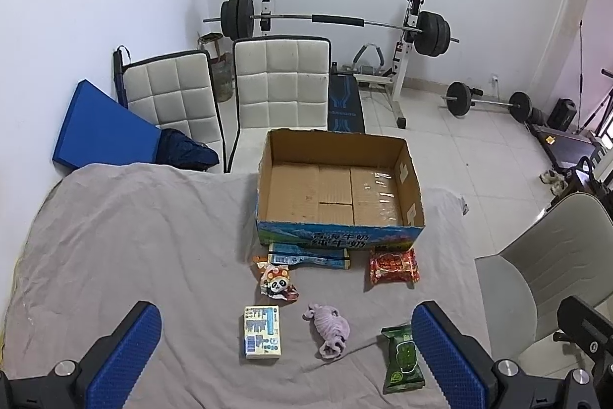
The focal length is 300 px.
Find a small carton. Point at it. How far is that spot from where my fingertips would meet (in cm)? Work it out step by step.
Where the fingertips would meet: at (285, 291), depth ≈ 13.1 cm
Small carton: at (263, 332), depth ≈ 50.0 cm
Ahead = object depth − fingertip depth = 50.0 − 13.1 = 36.9 cm
Right of the fingertips ≈ -3.9 cm
Down from the fingertips ≈ 17.5 cm
Straight-line distance = √(ahead² + right² + down²) = √(36.9² + (-3.9)² + 17.5²) = 41.0 cm
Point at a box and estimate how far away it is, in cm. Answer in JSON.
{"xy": [338, 194], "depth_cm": 71.1}
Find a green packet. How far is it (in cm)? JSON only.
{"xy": [402, 357], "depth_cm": 46.6}
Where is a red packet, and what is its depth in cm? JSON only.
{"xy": [392, 266], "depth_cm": 58.4}
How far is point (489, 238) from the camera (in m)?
1.438
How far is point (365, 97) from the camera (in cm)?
217.1
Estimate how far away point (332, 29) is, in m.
1.891
